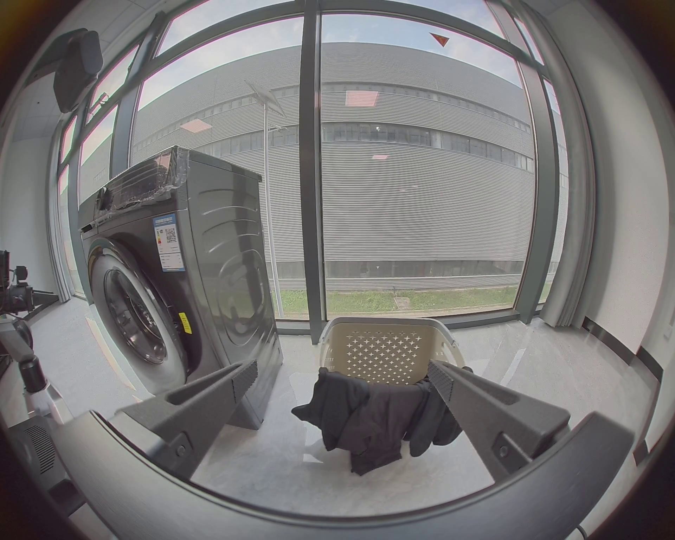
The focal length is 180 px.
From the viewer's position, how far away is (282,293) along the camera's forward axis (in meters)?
1.01

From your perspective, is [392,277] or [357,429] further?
[392,277]

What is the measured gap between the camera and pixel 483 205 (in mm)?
830

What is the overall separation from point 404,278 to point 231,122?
4.168 feet

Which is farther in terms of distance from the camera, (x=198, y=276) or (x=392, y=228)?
(x=392, y=228)

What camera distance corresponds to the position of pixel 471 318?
101.2 centimetres

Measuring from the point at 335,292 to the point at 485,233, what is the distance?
0.95 m

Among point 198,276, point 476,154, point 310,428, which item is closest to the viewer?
point 198,276

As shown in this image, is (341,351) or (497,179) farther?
(497,179)

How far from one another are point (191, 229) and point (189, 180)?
3.70 inches

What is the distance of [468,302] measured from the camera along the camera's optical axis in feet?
3.39

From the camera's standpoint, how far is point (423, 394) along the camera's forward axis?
0.33 m

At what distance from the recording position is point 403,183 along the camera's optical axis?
81.4cm

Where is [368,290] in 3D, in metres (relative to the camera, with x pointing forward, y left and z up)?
(1.007, -0.174, -0.111)

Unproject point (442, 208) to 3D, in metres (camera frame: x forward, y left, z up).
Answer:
(0.848, -0.549, 0.325)

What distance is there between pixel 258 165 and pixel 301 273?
0.60 metres

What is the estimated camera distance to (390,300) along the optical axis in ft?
3.37

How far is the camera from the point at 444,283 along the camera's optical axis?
99.0 cm

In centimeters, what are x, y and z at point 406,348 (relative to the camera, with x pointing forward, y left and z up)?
(58.8, -24.2, -27.5)

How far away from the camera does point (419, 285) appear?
99.7cm

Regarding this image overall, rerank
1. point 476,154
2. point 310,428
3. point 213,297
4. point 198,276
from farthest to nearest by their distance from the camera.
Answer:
point 476,154 > point 310,428 > point 213,297 > point 198,276

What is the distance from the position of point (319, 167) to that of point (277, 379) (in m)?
0.97

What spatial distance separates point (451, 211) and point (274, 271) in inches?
39.99
